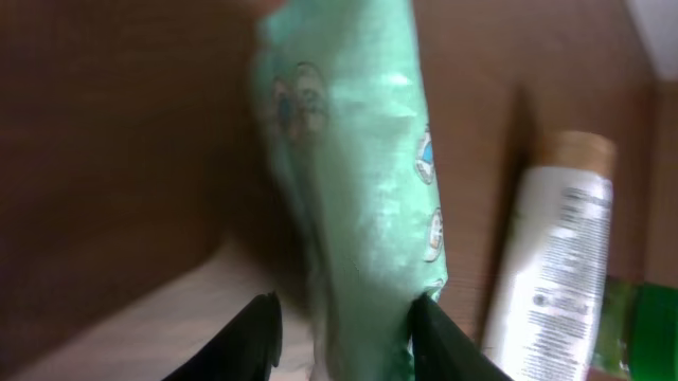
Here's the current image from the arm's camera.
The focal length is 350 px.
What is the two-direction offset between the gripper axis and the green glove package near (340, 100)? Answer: 0.1 cm right, 5.7 cm up
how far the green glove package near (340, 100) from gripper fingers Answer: About 5.8 cm
